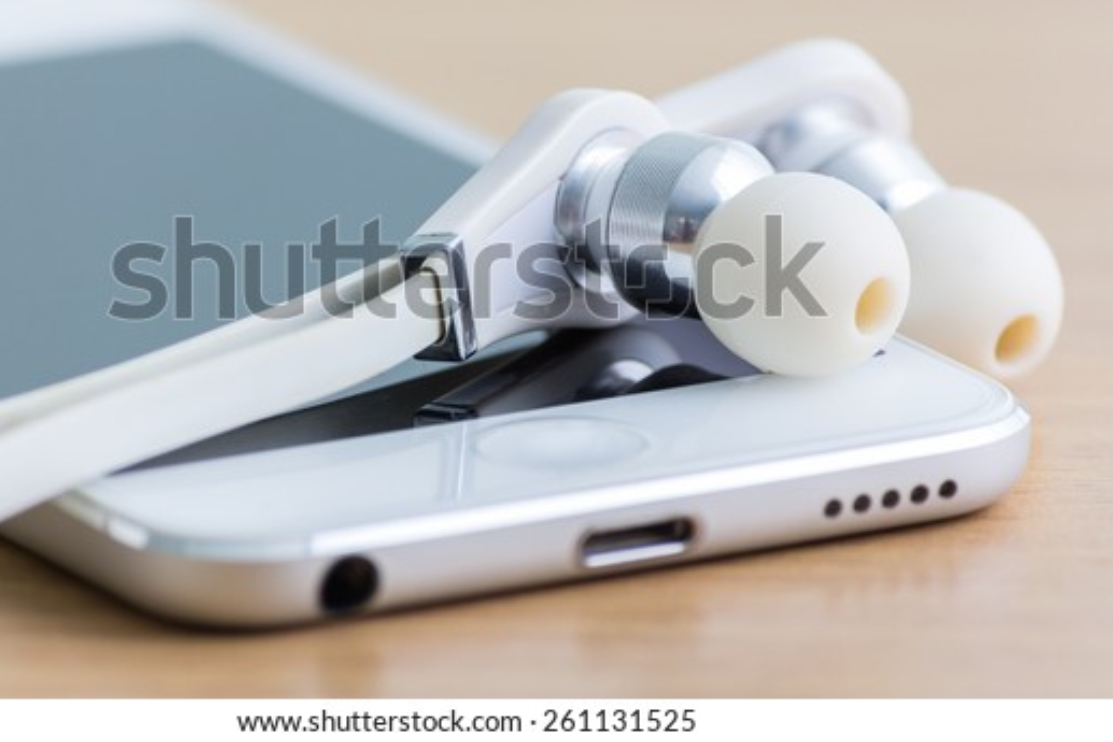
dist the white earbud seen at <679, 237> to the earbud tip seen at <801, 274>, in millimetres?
11mm
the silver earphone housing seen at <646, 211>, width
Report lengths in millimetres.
13mm
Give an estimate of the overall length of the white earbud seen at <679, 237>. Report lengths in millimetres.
33mm
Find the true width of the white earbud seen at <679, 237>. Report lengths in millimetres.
13mm
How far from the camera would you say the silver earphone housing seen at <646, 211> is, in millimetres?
262mm
